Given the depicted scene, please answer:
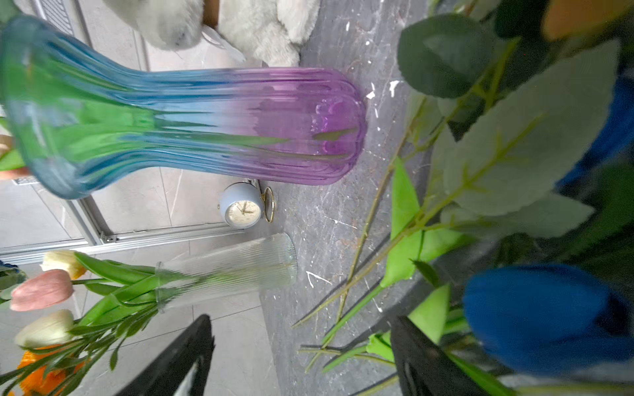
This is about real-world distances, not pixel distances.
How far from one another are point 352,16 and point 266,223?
40.3 cm

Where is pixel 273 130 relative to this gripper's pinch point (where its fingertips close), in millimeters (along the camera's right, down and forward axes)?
(-25, -98, 71)

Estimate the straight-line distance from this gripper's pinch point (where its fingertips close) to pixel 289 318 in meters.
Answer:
0.367

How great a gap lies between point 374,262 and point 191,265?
26.3 cm

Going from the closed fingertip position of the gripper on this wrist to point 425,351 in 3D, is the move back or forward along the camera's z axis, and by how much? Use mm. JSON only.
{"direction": "back", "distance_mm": 21}

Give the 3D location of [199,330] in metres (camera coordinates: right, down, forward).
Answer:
(-0.038, 0.045, 0.080)

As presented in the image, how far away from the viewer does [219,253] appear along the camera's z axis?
0.347m

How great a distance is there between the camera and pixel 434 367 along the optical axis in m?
0.070

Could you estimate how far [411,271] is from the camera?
162 mm

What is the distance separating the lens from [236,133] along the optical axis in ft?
0.519

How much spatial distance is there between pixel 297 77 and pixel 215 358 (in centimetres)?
66.8

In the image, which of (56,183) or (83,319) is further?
(83,319)

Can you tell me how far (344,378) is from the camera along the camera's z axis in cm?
26.6

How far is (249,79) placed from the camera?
160mm

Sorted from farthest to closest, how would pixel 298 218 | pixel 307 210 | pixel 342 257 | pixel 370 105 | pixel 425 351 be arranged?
pixel 298 218
pixel 307 210
pixel 342 257
pixel 370 105
pixel 425 351

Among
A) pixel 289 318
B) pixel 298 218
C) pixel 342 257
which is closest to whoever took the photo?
pixel 342 257

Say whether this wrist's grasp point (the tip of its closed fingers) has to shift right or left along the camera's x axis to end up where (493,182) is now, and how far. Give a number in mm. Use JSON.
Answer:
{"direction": "right", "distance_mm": 74}

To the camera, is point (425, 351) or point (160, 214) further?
point (160, 214)

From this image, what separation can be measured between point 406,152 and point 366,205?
62 mm

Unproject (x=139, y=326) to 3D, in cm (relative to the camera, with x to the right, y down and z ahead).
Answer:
(-21.3, 15.4, 28.5)

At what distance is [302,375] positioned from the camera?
1.258 ft

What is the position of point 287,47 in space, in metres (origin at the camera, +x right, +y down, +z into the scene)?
(-0.023, -0.182, 0.285)

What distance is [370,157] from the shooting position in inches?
7.92

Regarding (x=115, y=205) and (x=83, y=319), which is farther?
(x=115, y=205)

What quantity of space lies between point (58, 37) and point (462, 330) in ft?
0.922

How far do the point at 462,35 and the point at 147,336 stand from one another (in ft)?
2.572

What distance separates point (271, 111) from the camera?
6.40 inches
